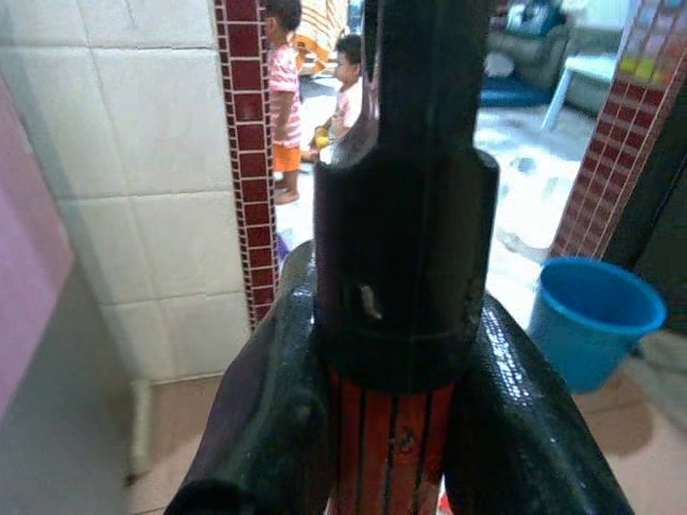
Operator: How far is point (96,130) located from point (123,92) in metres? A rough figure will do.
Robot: around 0.08 metres
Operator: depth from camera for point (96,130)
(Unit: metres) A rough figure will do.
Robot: around 0.72 metres
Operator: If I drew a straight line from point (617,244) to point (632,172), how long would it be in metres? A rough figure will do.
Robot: around 0.21 metres
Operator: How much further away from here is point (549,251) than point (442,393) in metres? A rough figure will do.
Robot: around 1.33 metres
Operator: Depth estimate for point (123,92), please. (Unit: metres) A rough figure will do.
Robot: around 0.70 metres
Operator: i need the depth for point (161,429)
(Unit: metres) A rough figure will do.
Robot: around 0.97 metres
